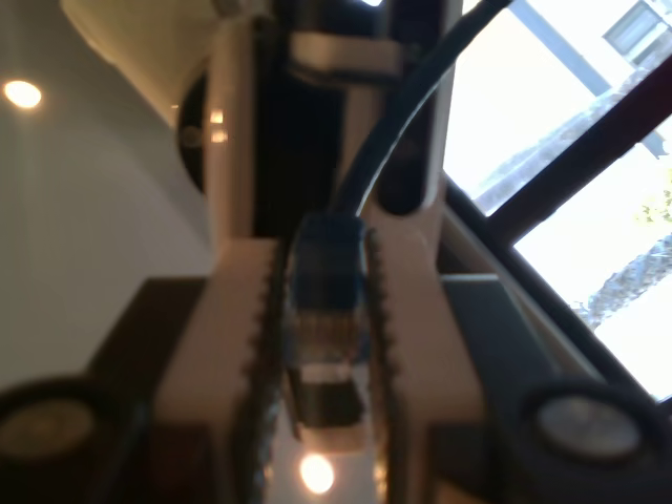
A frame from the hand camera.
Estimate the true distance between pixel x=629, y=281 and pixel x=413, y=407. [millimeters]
2941 millimeters

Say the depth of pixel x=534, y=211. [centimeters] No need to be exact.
233 centimeters

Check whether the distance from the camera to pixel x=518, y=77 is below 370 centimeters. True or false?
true

